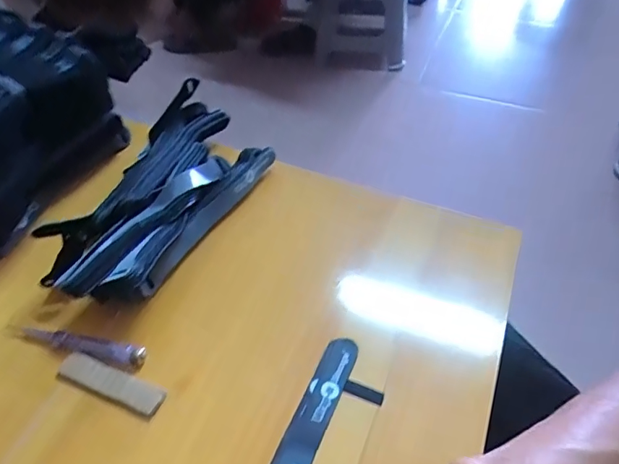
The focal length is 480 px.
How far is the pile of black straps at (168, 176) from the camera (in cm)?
45.2
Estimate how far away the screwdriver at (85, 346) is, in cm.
37.3
